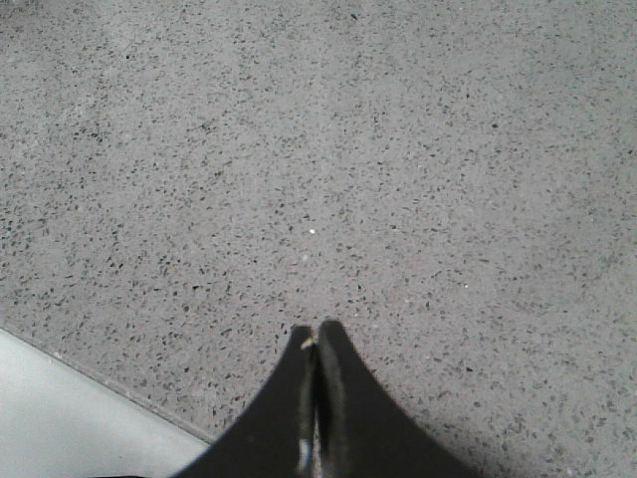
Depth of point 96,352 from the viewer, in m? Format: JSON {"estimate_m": 0.223}
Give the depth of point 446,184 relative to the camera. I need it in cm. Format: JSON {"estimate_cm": 26.7}
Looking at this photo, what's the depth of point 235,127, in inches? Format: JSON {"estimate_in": 11.4}
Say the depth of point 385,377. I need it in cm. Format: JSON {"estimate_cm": 21.5}
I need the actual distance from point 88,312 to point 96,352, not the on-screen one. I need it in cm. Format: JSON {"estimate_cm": 2.1}
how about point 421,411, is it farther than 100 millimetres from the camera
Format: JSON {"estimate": true}
